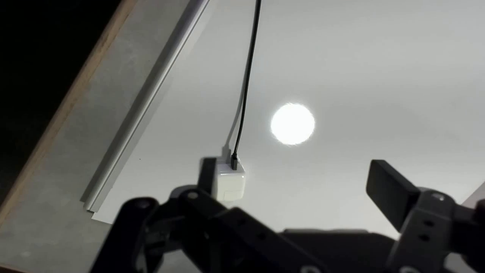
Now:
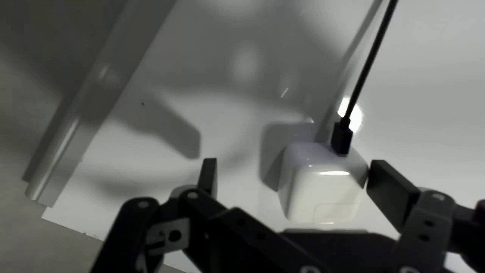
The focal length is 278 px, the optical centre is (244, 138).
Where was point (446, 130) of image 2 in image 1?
[285, 150]
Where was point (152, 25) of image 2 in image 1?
[143, 126]
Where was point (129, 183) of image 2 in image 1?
[135, 195]
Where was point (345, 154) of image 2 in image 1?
[236, 168]
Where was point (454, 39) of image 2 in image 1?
[275, 114]
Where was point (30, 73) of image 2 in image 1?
[87, 151]
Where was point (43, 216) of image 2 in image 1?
[92, 217]
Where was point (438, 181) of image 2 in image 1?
[290, 174]
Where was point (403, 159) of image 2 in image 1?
[269, 166]
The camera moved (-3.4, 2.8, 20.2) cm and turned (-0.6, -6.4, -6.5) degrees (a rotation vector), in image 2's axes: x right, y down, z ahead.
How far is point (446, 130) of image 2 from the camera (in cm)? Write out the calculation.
Match in image 1: (285, 150)
Lens distortion: small
Without the rotation = (285, 150) rotated by (0.6, 6.4, 6.5) degrees = (316, 154)
Shift in x = 316 - 446 = -130 px
Pixels from centre = 316 - 244 = 72 px
Depth = (focal length * move right - pixels from centre * move ahead) / shift = (278 * (-3.4) - 72 * 20.2) / (-130) = (-945.2 - 1454.4) / (-130) = -2399.6 / (-130) = 18.5 cm
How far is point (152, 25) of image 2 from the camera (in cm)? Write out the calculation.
Match in image 1: (143, 126)
Lens distortion: small
Without the rotation = (143, 126) rotated by (0.6, 6.4, 6.5) degrees = (179, 114)
Shift in y = 114 - 25 = 89 px
Pixels from centre = 114 - 138 = -24 px
Depth = (focal length * move down - pixels from centre * move ahead) / shift = (278 * 2.8 - (-24) * 20.2) / 89 = (778.4 - (-484.8)) / 89 = 1263.2 / 89 = 14.2 cm
